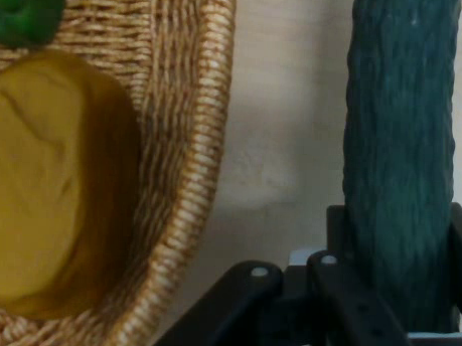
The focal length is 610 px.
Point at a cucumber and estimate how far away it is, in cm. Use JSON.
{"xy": [405, 110], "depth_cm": 16.9}
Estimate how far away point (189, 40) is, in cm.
24.7
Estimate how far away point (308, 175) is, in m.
0.249
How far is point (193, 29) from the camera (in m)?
0.247
